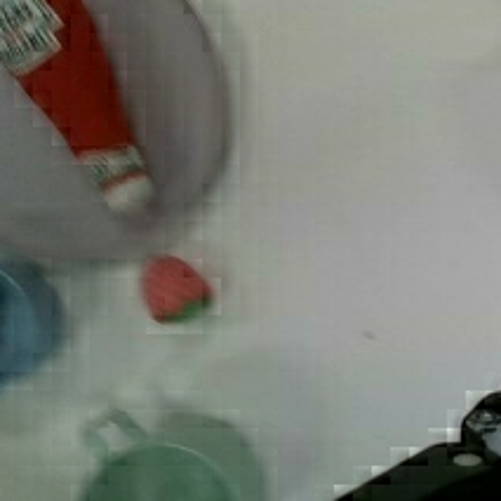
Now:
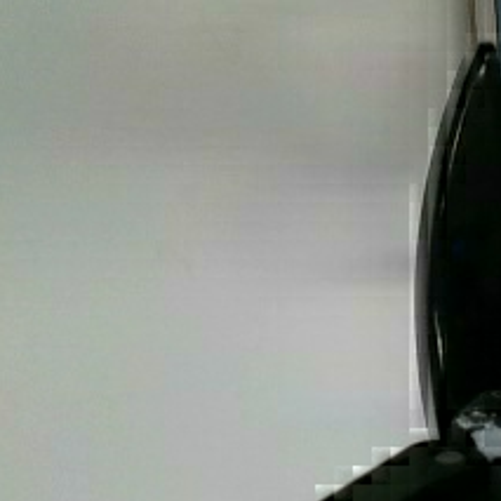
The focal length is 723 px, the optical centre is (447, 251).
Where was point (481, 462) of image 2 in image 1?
on the gripper
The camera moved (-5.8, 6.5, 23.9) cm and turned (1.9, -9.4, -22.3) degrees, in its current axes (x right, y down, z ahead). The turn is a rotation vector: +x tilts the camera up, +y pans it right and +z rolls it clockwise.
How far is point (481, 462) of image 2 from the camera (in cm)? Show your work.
In image 1: it moves with the camera, so can't triangulate
Depth ≈ 10.8 cm
